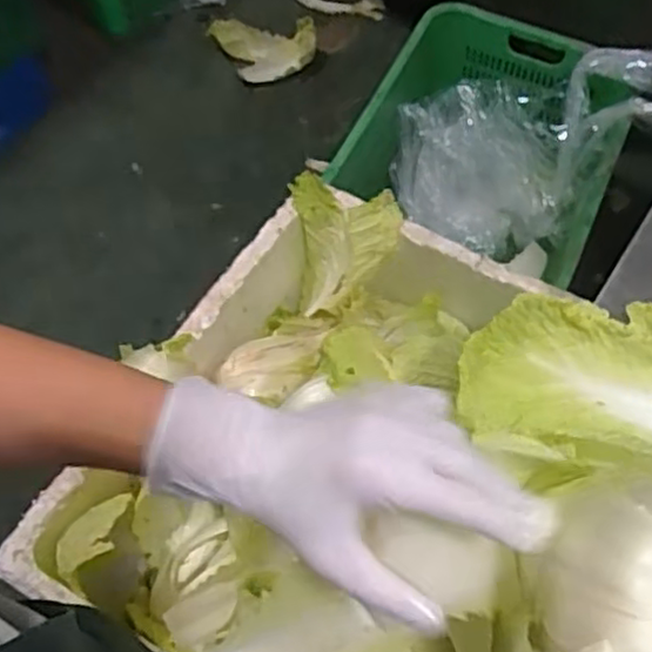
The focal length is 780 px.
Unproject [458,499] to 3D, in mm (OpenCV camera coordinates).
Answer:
(58, 76, 331)

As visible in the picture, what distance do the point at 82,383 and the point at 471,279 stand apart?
2.078 feet

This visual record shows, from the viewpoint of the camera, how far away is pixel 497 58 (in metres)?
1.460

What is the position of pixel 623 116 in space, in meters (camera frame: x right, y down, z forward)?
(0.509, -0.358, 1.303)

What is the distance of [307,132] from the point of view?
1.748 m

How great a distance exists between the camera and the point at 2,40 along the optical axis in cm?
165.1

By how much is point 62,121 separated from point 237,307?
0.984m

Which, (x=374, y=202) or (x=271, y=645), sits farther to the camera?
(x=374, y=202)

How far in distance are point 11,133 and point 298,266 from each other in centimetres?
99.8

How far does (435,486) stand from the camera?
33.1 cm

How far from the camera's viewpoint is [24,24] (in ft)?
5.588

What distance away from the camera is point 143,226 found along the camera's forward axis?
5.382 ft

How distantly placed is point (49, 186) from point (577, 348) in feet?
4.311

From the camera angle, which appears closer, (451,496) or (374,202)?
(451,496)

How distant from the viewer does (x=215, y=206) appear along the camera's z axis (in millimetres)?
1674

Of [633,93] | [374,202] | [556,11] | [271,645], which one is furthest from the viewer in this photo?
[556,11]

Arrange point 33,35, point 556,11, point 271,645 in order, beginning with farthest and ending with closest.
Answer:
point 556,11, point 33,35, point 271,645

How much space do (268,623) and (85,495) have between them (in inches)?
14.58

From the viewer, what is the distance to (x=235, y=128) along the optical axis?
1.786 metres

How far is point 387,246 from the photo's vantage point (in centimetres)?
94.0

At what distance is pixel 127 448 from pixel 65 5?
1.714 m

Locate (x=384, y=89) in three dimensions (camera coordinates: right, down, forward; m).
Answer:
(0.103, -0.406, 1.350)

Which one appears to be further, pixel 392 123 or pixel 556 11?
pixel 556 11
